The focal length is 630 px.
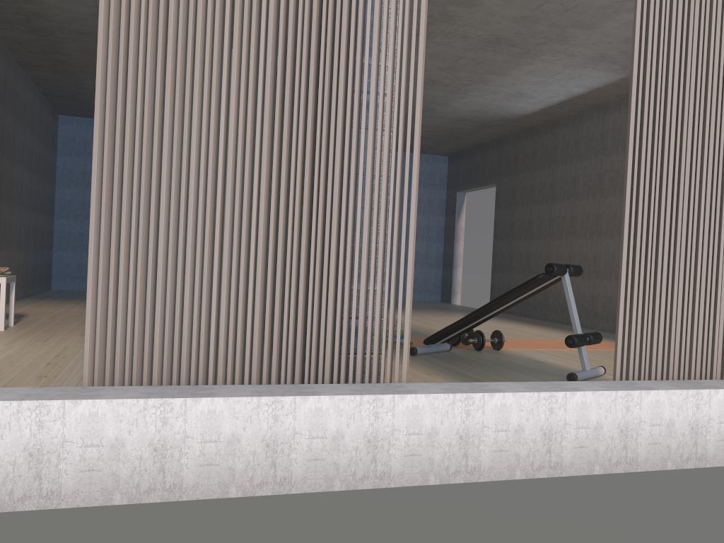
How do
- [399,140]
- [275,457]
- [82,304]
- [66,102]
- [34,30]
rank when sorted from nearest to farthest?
[275,457]
[399,140]
[34,30]
[82,304]
[66,102]

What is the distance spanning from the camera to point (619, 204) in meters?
7.34

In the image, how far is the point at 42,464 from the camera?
5.81ft

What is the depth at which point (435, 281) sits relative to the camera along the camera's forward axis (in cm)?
1191

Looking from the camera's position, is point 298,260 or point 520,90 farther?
point 520,90

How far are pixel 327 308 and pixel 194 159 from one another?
0.69 m

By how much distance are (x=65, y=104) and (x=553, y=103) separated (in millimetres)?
6839

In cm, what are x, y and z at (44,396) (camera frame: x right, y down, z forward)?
(-92, 36, 181)

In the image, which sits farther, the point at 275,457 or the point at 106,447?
the point at 275,457

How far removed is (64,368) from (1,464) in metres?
1.97

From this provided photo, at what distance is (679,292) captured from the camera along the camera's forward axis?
8.80 feet

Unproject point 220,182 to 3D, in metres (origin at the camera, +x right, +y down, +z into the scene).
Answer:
(-0.47, -0.30, 2.09)

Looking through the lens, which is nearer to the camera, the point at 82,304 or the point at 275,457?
the point at 275,457

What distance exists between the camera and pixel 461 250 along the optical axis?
455 inches

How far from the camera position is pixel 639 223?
2.60 meters

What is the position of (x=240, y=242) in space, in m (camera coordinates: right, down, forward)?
(-0.42, -0.10, 2.15)

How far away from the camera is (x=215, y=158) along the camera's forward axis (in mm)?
2113

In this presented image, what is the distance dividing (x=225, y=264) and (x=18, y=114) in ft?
21.6

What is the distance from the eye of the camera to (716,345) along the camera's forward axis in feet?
9.00

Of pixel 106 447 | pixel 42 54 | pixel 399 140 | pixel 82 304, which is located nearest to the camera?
pixel 106 447

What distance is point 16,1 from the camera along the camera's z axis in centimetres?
536

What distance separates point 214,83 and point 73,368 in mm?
2246

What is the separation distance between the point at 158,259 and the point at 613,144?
6.71 metres
